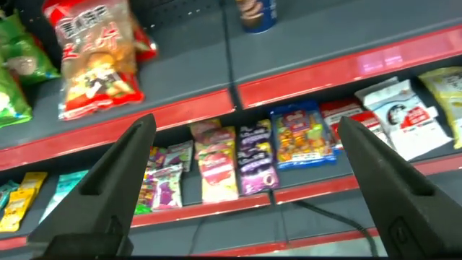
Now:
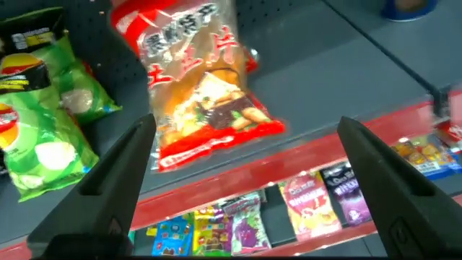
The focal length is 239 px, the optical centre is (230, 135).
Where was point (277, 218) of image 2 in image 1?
[193, 185]
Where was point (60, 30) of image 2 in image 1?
[11, 9]
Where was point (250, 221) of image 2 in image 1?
[170, 184]
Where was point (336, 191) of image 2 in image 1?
[242, 168]
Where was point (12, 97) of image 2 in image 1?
out of view
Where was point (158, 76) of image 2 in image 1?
[69, 53]
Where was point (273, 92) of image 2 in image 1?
[153, 75]
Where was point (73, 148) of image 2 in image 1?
[9, 98]
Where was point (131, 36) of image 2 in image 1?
[53, 21]
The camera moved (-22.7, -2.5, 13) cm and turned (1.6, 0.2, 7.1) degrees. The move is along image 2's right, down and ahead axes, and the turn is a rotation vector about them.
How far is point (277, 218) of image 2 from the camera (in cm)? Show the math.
In image 1: (193, 185)
Lens distortion: small
Without the rotation = (193, 185) rotated by (-1.6, -0.2, -7.1) degrees = (199, 196)
Shift in x = 199 − 277 = -78 px
Pixels from centre = 199 − 230 = -31 px
Depth = (focal length × move right − pixels from centre × move ahead) ÷ shift = (239 × (-22.7) − (-31) × 13) ÷ (-78) = (-5425.3 − (-403)) ÷ (-78) = -5022.3 ÷ (-78) = 64.4 cm
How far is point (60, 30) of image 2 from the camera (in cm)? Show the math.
In image 1: (11, 9)
Lens distortion: small
Without the rotation = (11, 9) rotated by (-1.6, -0.2, -7.1) degrees = (-1, 45)
Shift in x = -1 − 60 = -61 px
Pixels from centre = -1 − 230 = -231 px
Depth = (focal length × move right − pixels from centre × move ahead) ÷ shift = (239 × (-22.7) − (-231) × 13) ÷ (-61) = (-5425.3 − (-3003)) ÷ (-61) = -2422.3 ÷ (-61) = 39.7 cm
